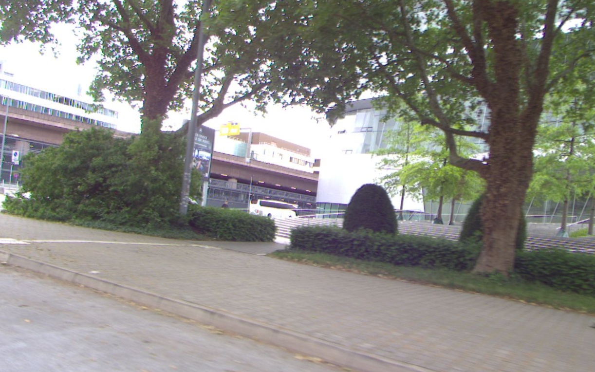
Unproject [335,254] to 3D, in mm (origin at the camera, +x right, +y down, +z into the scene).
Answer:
(1253, 2128, 15350)

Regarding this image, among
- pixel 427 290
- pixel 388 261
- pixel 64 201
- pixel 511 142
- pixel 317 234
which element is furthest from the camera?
pixel 64 201

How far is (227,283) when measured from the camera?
8.22 metres

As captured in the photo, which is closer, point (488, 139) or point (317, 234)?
point (488, 139)

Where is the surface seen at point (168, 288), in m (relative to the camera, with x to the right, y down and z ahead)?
(-1.91, 1.47, 7.17)

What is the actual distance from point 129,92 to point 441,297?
1693 cm

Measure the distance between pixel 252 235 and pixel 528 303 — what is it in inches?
449

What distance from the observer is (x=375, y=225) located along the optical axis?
1574 centimetres

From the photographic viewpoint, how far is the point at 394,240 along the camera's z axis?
48.0 feet

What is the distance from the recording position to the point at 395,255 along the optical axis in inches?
562

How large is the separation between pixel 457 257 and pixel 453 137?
360 cm

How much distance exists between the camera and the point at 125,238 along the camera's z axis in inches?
577

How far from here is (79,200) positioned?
1820 centimetres

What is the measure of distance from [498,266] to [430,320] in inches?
241

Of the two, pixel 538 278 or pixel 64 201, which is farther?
pixel 64 201

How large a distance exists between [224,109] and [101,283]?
14123mm

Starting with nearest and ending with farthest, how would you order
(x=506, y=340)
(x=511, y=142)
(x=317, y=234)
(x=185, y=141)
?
(x=506, y=340), (x=511, y=142), (x=317, y=234), (x=185, y=141)

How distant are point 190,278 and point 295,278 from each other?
7.72ft

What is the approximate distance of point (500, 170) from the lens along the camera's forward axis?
39.7 feet

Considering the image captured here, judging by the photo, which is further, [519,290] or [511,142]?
[511,142]

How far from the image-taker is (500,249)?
1190 cm

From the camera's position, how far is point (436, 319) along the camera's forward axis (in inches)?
270

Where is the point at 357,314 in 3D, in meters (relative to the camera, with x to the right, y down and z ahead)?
(0.86, 1.77, 6.70)
